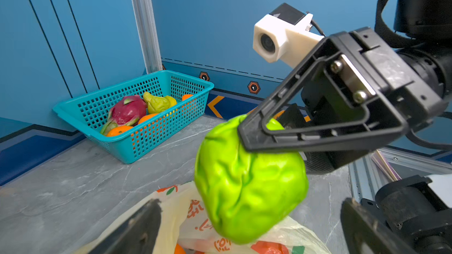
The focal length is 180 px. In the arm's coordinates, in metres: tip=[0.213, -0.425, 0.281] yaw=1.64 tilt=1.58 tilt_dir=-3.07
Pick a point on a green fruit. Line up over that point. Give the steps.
Green fruit: pixel (253, 186)
Where the gripper would land: (249, 210)
Gap right in the picture ≈ 0.000 m
Gap up in the picture ≈ 0.003 m
Picture right, in the arm's axes = (cos(yaw), sin(yaw)) = (cos(1.64), sin(1.64)) = (-0.069, 0.998)
Picture up, in the arm's axes = (-sin(yaw), cos(yaw)) = (-0.998, -0.069)
Move = gap right × picture right + gap up × picture up = 0.000 × (-0.069, 0.998) + 0.003 × (-0.998, -0.069) = (-0.003, 0.000) m
Goal = tip + move = (0.213, -0.425) + (-0.003, 0.000) = (0.210, -0.425) m
Distance to move = √((-0.003)² + 0.000²) = 0.003 m
Lined up before the move (within 0.02 m)? 0.003 < 0.02, so yes
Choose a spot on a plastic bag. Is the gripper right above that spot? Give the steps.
Plastic bag: pixel (289, 248)
Where the gripper would land: (249, 210)
Gap right in the picture ≈ 0.058 m
Gap up in the picture ≈ 0.066 m (measured in the arm's xy plane; from this camera angle, the point appears below the landing spot)
Picture right, in the arm's axes = (cos(yaw), sin(yaw)) = (cos(1.64), sin(1.64)) = (-0.069, 0.998)
Picture up, in the arm's axes = (-sin(yaw), cos(yaw)) = (-0.998, -0.069)
Move = gap right × picture right + gap up × picture up = 0.058 × (-0.069, 0.998) + 0.066 × (-0.998, -0.069) = (-0.070, 0.053) m
Goal = tip + move = (0.213, -0.425) + (-0.070, 0.053) = (0.143, -0.372) m
Distance to move = √((-0.070)² + 0.053²) = 0.088 m
Lined up (within 0.02 m)? 0.088 ≥ 0.02, so no
